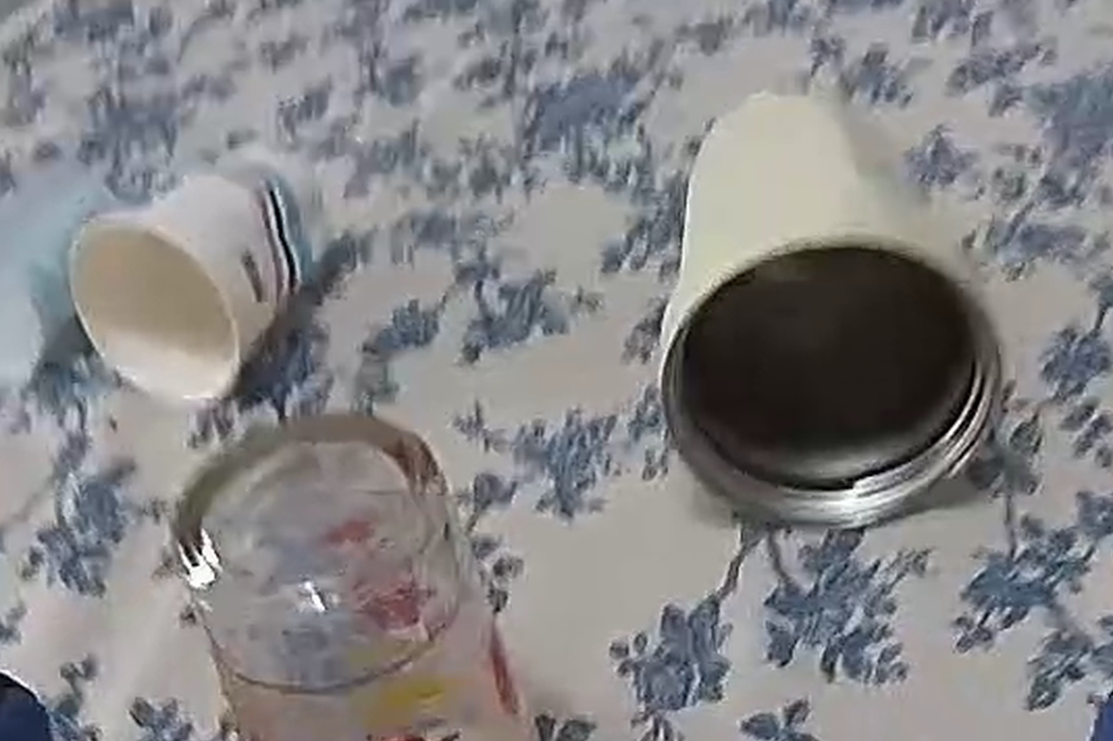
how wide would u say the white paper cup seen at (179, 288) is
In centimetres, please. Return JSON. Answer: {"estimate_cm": 8.7}
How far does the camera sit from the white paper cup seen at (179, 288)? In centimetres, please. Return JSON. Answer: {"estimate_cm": 41.7}
